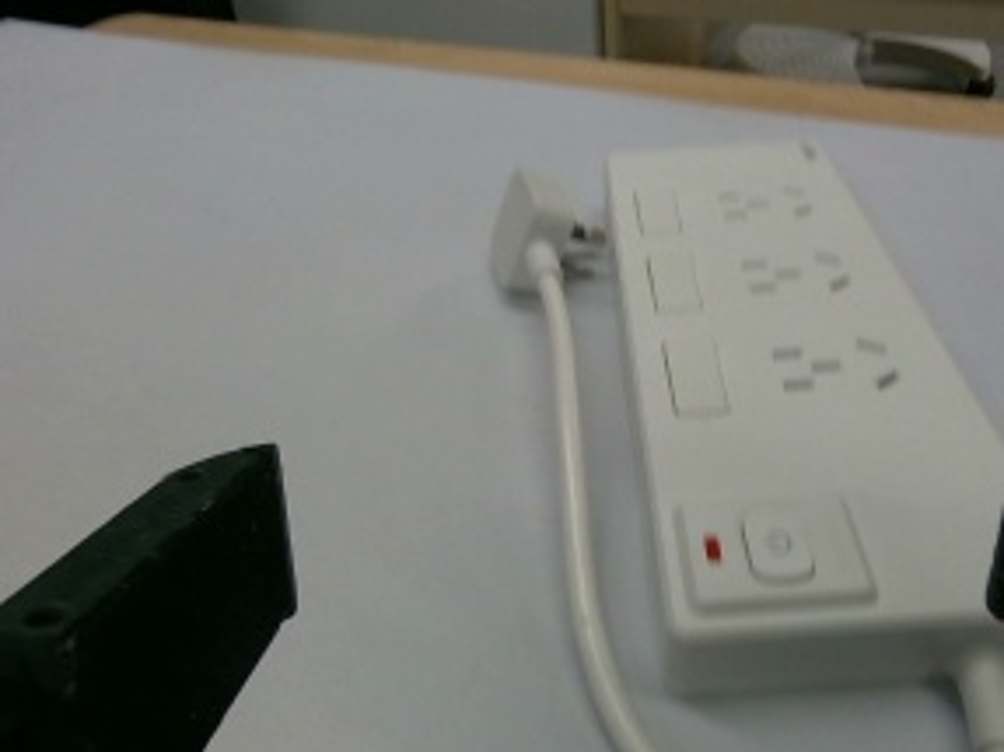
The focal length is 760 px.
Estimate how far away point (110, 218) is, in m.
0.34
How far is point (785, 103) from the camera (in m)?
0.44
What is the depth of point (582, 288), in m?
0.28
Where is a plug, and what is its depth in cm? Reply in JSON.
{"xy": [533, 218], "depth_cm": 25.5}
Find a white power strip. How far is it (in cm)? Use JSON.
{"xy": [823, 449], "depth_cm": 18.5}
